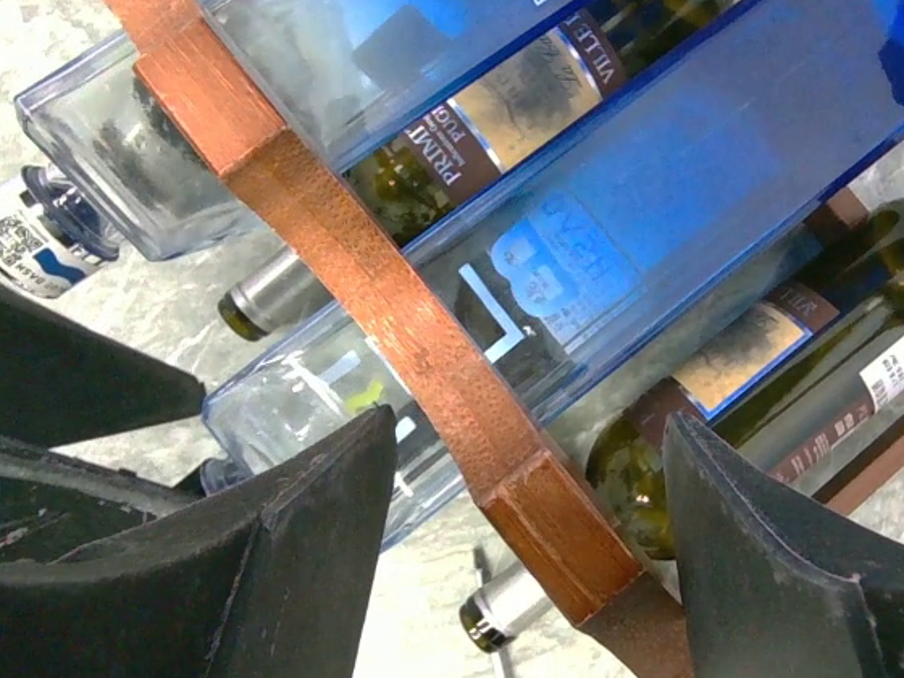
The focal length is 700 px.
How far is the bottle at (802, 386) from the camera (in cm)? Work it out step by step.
Physical size ≈ 6.9 cm
Edge pixels: (744, 314), (843, 436)
Apparent size = √((843 − 744)² + (436 − 314)²) = 157 px
Depth = focal length × physical size / apparent size = 700 × 6.9 / 157 = 30.8 cm
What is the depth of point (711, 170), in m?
0.187
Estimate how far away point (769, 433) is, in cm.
30.6
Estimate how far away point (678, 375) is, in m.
0.314
